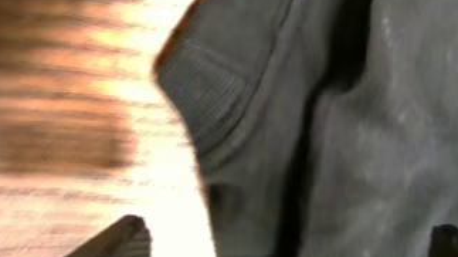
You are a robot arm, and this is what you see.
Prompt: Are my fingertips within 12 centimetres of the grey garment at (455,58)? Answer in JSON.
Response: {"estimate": true}

